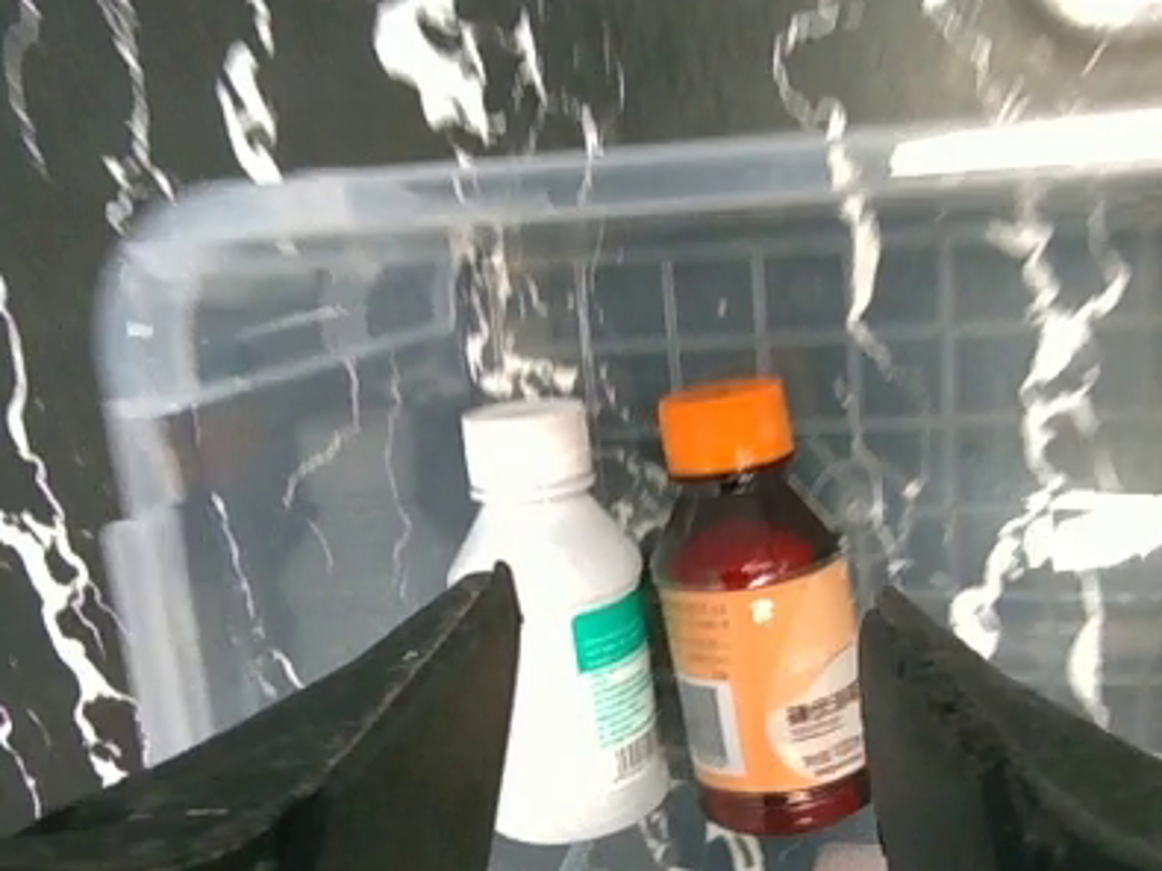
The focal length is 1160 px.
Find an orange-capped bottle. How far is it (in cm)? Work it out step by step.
Location: (748, 560)
Edge pixels: (711, 383), (805, 829)
Apparent span = sqrt((805 - 711)**2 + (829 - 383)**2) = 456 px
Actual span ~ 10.1 cm
Depth = focal length * actual span / apparent span = 1160 * 10.1 / 456 = 25.7 cm
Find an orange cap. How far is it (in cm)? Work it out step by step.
Location: (722, 428)
Edge pixels: (662, 439), (786, 415)
Apparent span = sqrt((786 - 662)**2 + (439 - 415)**2) = 126 px
Actual span ~ 2.8 cm
Depth = focal length * actual span / apparent span = 1160 * 2.8 / 126 = 25.8 cm
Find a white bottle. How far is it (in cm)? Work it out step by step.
Location: (583, 772)
Edge pixels: (518, 404), (590, 837)
Apparent span = sqrt((590 - 518)**2 + (837 - 404)**2) = 439 px
Actual span ~ 10.1 cm
Depth = focal length * actual span / apparent span = 1160 * 10.1 / 439 = 26.7 cm
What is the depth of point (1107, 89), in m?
0.253
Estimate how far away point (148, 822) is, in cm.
7.2
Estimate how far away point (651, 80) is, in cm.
27.2
